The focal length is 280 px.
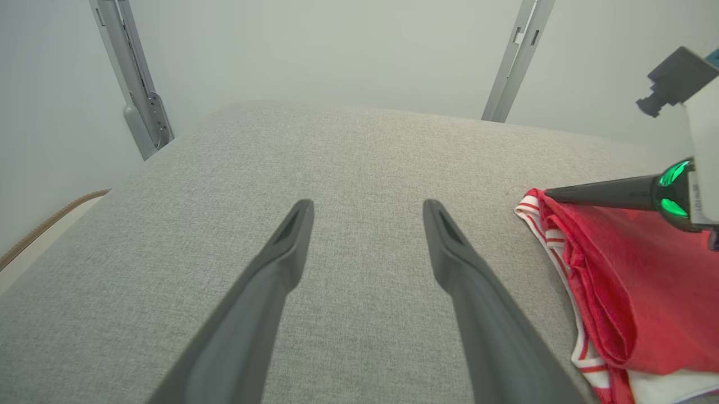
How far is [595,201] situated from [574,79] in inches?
27.45

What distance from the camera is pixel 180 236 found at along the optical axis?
22.7cm

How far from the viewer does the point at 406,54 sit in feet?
2.29

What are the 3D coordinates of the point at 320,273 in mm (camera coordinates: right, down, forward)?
(-30, 62, 209)

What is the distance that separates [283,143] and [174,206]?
5.75 inches

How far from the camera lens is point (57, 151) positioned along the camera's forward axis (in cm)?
49.5

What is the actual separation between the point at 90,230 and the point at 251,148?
174 mm

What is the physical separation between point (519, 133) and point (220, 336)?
0.50 meters

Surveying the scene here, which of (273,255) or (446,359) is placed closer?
(273,255)

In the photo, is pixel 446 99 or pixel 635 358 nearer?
pixel 635 358

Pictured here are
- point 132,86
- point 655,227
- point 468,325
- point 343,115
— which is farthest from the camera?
point 132,86

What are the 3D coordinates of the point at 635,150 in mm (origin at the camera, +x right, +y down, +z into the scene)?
(464, -73, 439)

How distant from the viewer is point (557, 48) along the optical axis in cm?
66.9

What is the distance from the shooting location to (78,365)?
155 mm

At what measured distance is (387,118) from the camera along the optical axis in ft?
1.45

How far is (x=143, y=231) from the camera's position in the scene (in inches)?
9.04

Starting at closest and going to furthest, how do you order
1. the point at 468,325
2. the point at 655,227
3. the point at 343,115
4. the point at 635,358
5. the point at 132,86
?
the point at 468,325 → the point at 635,358 → the point at 655,227 → the point at 343,115 → the point at 132,86

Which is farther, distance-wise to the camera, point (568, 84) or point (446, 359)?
point (568, 84)

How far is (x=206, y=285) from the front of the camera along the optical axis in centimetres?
19.7

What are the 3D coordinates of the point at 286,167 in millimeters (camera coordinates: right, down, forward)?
(-82, -29, 307)

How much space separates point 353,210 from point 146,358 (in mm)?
182

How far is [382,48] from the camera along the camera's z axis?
693mm

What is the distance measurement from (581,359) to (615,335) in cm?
2.7
